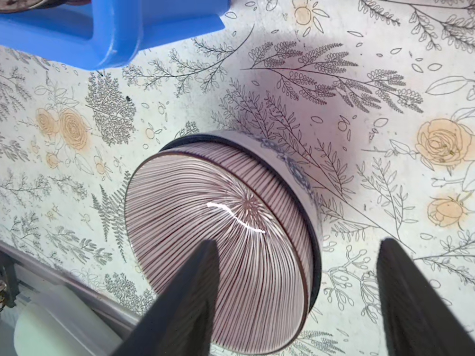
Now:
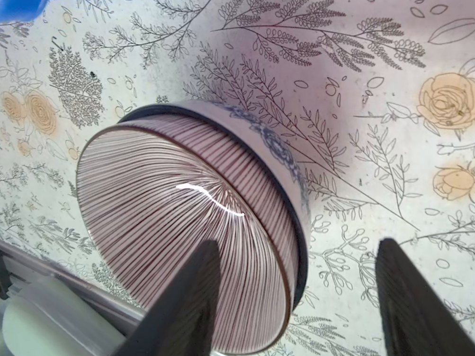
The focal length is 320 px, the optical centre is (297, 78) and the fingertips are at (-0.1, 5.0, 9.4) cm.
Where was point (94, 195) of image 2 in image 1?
[136, 208]
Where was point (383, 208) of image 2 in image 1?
[384, 231]
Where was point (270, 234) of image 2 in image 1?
[295, 248]
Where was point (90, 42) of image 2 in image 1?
[129, 71]
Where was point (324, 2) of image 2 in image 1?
[340, 54]
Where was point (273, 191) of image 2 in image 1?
[296, 212]
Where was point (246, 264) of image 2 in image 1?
[263, 276]
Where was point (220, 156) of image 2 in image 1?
[256, 181]
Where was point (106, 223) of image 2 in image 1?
[143, 234]
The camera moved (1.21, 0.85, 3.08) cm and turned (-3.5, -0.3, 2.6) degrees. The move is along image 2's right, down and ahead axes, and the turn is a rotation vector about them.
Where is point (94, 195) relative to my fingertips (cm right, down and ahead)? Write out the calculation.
Same point in image 1: (136, 208)
Lens distortion: small
Without the rotation = (136, 208) rotated by (3.5, 0.3, -2.6) degrees = (147, 192)
Shift in x = 147 - 94 = 53 px
Pixels from centre = 147 - 297 = -150 px
Depth = (focal length * move right - pixels from centre * move ahead) / shift = (320 * 1.21 - (-150) * 3.08) / 53 = (387.2 - (-462)) / 53 = 849.2 / 53 = 16.0 cm
Right of the camera ≈ -10.2 cm
Down from the camera ≈ 5.5 cm
Offset = (right, down, depth) - fingertips = (-10.2, 5.5, 16.0) - (-0.1, 5.0, 9.4) = (-10.1, 0.5, 6.6) cm
Would the fingertips close on that exact spot? no
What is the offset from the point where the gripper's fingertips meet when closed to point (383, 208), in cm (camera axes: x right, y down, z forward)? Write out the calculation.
Same point in image 1: (384, 231)
Lens distortion: small
Without the rotation = (384, 231) rotated by (3.5, 0.3, -2.6) degrees = (390, 204)
Shift in x = 390 - 383 = 7 px, too small to triangulate
Depth by eye ≈ 17.7 cm
Right of the camera ≈ 4.7 cm
Down from the camera ≈ 6.8 cm
Offset = (right, down, depth) - fingertips = (4.7, 6.8, 17.7) - (-0.1, 5.0, 9.4) = (4.8, 1.8, 8.3) cm
Would the fingertips close on that exact spot? no
